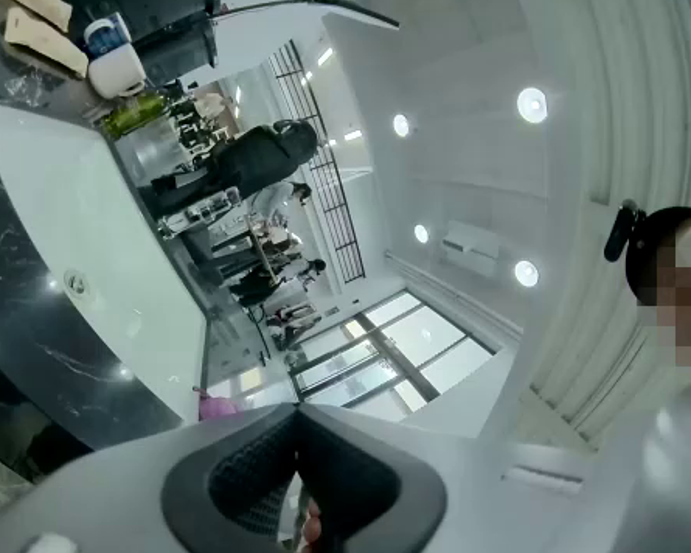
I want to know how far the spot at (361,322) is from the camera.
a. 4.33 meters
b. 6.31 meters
b

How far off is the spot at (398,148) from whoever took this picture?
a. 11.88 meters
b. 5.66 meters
b

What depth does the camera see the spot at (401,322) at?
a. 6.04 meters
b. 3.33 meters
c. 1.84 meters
a

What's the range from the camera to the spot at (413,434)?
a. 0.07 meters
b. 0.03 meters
a

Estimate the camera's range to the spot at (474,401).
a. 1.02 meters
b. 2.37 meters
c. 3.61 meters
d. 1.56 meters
c

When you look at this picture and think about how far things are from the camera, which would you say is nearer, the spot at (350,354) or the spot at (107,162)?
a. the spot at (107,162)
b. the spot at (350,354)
a

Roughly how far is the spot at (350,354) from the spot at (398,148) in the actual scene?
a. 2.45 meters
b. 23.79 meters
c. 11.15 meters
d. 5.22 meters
d

